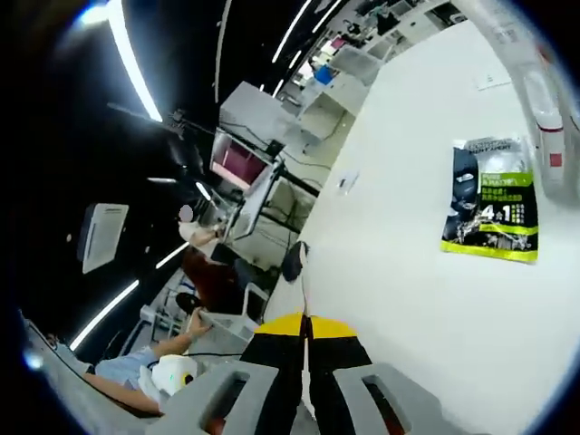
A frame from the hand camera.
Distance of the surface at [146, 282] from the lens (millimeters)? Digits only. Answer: 3614
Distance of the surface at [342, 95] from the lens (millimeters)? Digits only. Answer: 2183
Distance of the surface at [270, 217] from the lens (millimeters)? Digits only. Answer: 1637
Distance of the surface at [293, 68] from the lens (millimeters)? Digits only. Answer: 4121
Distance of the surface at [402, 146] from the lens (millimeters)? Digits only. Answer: 301
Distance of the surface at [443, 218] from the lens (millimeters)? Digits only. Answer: 180
